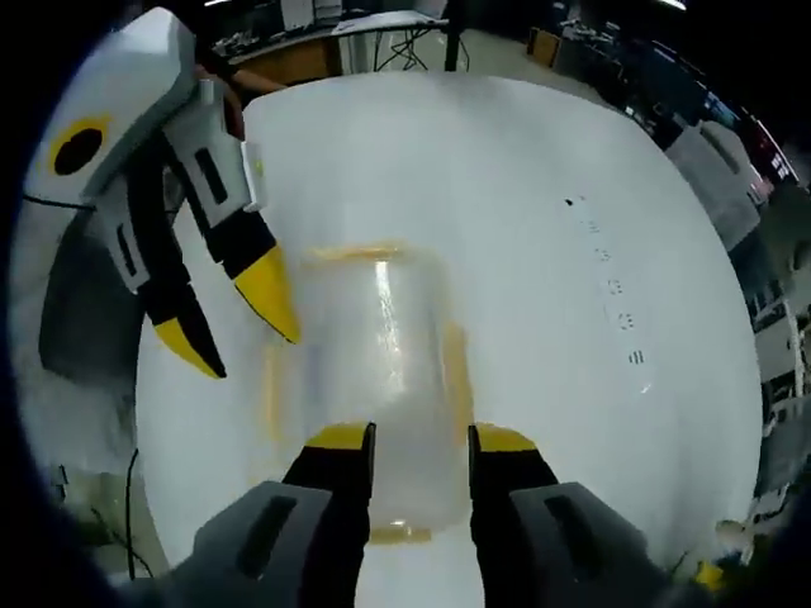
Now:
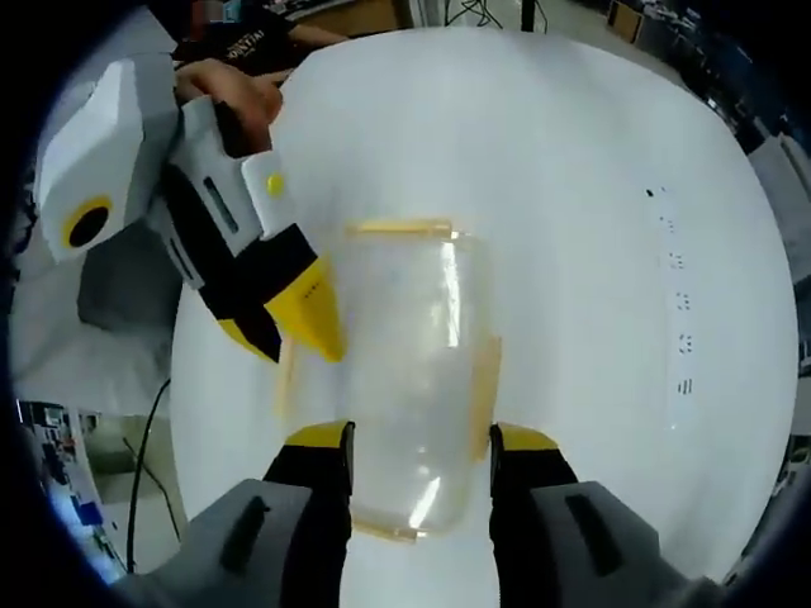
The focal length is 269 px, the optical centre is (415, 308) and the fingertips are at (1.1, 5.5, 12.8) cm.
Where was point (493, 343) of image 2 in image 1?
[458, 348]
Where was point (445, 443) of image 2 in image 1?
[429, 449]
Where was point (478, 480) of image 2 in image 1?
[462, 479]
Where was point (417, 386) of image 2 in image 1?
[395, 396]
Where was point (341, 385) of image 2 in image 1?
[323, 403]
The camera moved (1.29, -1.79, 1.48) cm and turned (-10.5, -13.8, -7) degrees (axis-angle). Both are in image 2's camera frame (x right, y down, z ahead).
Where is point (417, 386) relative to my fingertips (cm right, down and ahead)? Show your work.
Same point in image 1: (395, 396)
Lens distortion: too large to triangulate
Depth by eye ≈ 19.5 cm
Right of the camera ≈ 0.1 cm
Down from the camera ≈ 5.9 cm
Offset = (right, down, depth) - fingertips = (0.1, 5.9, 19.5) - (1.1, 5.5, 12.8) = (-1.0, 0.4, 6.7) cm
Is that point where the fingertips would close? no
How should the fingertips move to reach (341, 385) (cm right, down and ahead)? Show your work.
Same point in image 1: (323, 403)
Lens distortion: too large to triangulate
Depth by eye ≈ 20.5 cm
Right of the camera ≈ -6.0 cm
Down from the camera ≈ 6.3 cm
Offset = (right, down, depth) - fingertips = (-6.0, 6.3, 20.5) - (1.1, 5.5, 12.8) = (-7.1, 0.8, 7.7) cm
Is that point where the fingertips would close? no
